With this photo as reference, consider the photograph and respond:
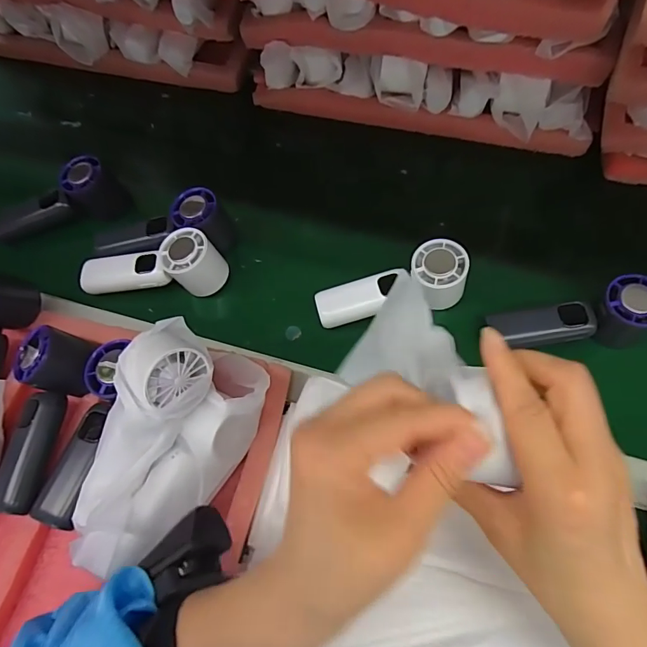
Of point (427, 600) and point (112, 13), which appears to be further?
point (112, 13)

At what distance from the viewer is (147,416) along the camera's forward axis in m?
0.33

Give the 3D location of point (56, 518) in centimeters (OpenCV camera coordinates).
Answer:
(-21.0, 15.3, 34.0)

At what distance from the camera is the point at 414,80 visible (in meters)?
0.53

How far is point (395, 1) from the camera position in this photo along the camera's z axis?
1.477 feet

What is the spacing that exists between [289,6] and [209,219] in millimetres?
295

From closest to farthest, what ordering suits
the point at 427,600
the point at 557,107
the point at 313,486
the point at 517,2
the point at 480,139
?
the point at 313,486 → the point at 427,600 → the point at 517,2 → the point at 557,107 → the point at 480,139

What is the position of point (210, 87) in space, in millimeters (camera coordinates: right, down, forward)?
(-166, -347, 637)

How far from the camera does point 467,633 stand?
304 millimetres

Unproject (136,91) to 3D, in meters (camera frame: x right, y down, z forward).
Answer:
(-0.290, -0.360, 0.674)

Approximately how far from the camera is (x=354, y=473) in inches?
7.08

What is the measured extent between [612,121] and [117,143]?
0.70 metres

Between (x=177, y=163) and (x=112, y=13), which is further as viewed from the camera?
(x=177, y=163)

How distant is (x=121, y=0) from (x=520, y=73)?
0.52 m

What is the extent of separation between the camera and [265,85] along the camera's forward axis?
593 mm

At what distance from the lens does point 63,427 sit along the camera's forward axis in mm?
382

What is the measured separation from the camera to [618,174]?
0.52 metres

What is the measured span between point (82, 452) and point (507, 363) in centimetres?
33.9

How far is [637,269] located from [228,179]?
0.78 meters

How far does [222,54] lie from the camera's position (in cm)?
60.6

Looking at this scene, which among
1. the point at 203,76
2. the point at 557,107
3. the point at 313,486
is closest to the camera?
the point at 313,486

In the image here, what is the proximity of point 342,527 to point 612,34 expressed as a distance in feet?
1.81

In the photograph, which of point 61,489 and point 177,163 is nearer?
point 61,489
